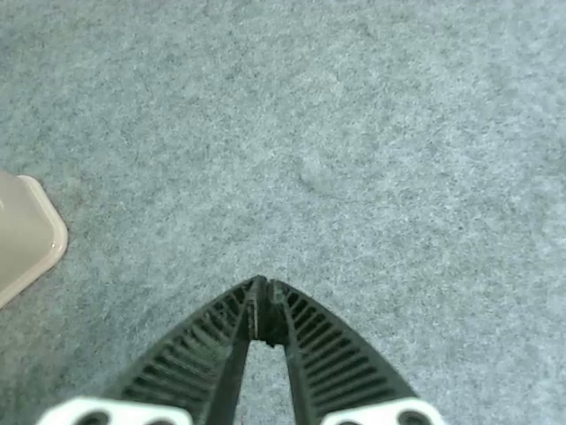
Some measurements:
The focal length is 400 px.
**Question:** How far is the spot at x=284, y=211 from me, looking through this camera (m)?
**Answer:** 0.220 m.

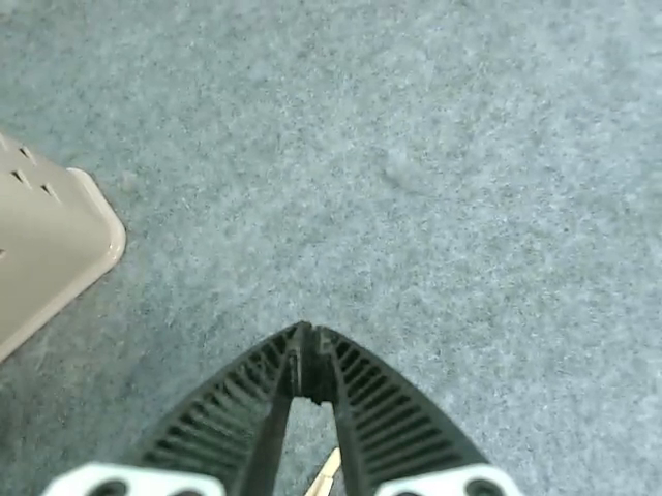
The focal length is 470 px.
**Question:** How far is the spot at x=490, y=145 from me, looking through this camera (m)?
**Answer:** 0.226 m.

